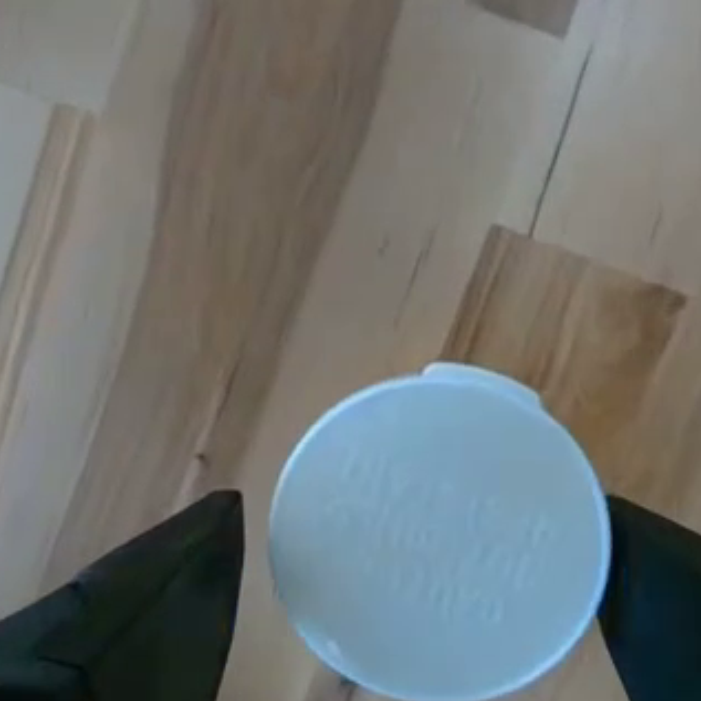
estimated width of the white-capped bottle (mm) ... 43
